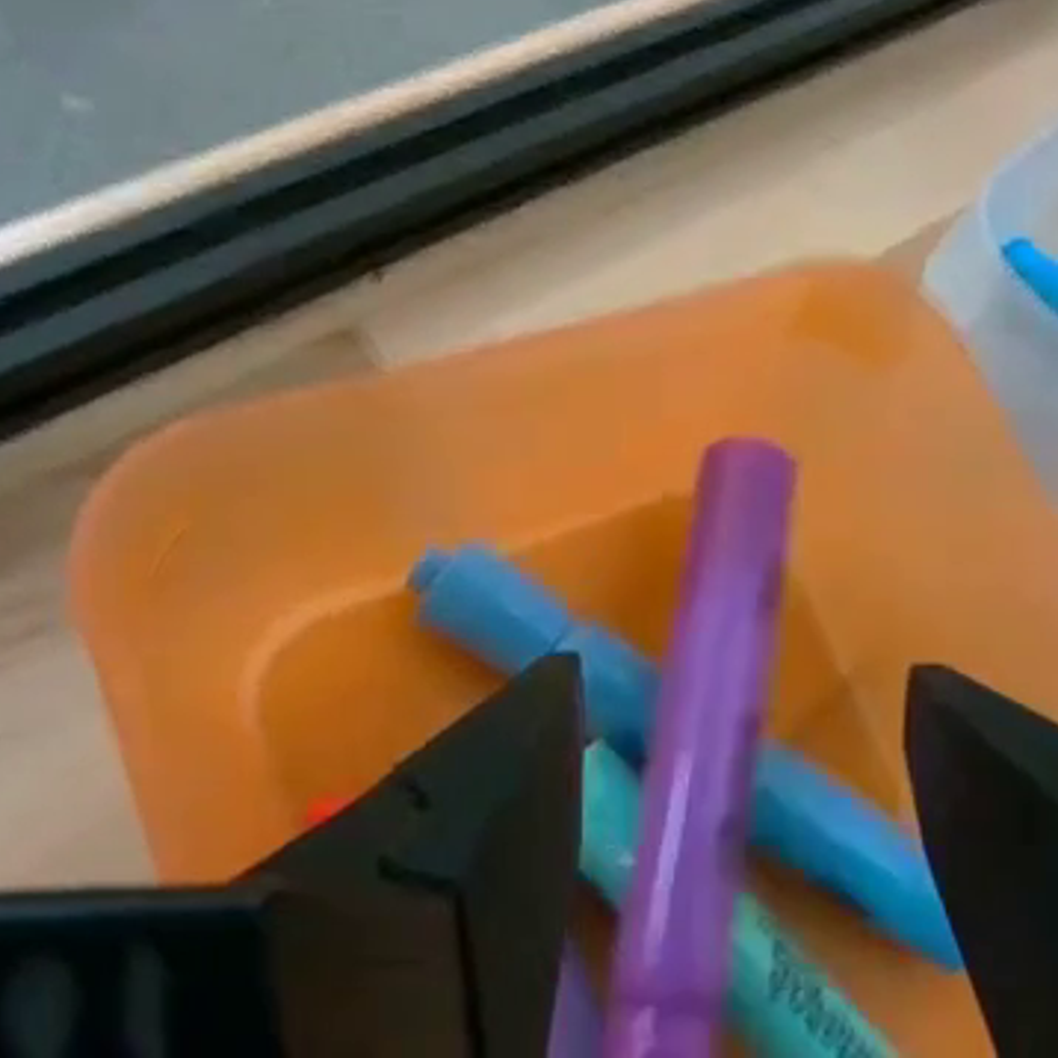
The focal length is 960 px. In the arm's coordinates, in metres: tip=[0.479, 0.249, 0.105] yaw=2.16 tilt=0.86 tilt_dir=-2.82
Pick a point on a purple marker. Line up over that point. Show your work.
Purple marker: at (701, 719)
Spot straight below the gripper: (646, 787)
Error right in the image ≈ 0.007 m
Error up in the image ≈ 0.011 m
Image right, in the arm's axes = (cos(yaw), sin(yaw)) = (cos(2.16), sin(2.16)) = (-0.556, 0.831)
Image up, in the arm's axes = (-sin(yaw), cos(yaw)) = (-0.831, -0.556)
Move = error right × image right + error up × image up = 0.007 × (-0.556, 0.831) + 0.011 × (-0.831, -0.556) = (-0.013, 0.000) m
Target = tip + move = (0.479, 0.249) + (-0.013, 0.000) = (0.466, 0.249) m
Length of the move = √((-0.013)² + 0.000²) = 0.013 m
Lined up before moving (within 0.02 m)? 0.013 < 0.02, so yes
